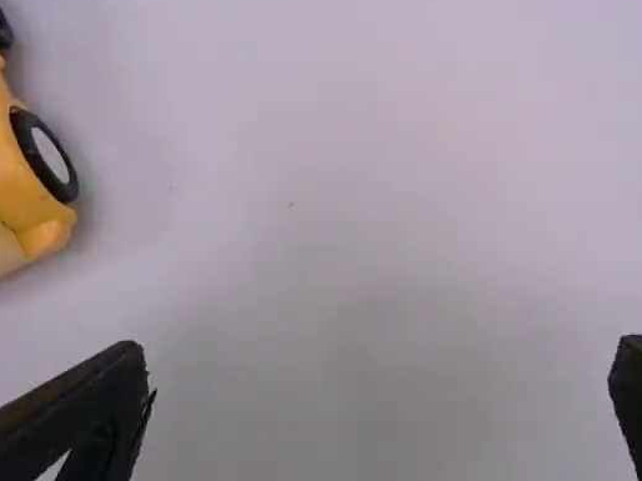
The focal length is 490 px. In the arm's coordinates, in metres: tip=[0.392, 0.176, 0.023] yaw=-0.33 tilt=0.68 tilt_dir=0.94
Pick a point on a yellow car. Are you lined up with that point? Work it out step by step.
Yellow car: at (15, 169)
Going straight down, the gripper lands at: (336, 335)
Error right in the image ≈ -0.082 m
Error up in the image ≈ 0.043 m
Image right, in the arm's axes = (cos(yaw), sin(yaw)) = (cos(-0.33), sin(-0.33)) = (0.946, -0.324)
Image up, in the arm's axes = (-sin(yaw), cos(yaw)) = (0.324, 0.946)
Move = error right × image right + error up × image up = -0.082 × (0.946, -0.324) + 0.043 × (0.324, 0.946) = (-0.064, 0.067) m
New position = tip + move = (0.392, 0.176) + (-0.064, 0.067) = (0.328, 0.243) m
Length of the move = √((-0.064)² + 0.067²) = 0.093 m
Lined up (within 0.02 m)? 0.093 ≥ 0.02, so no
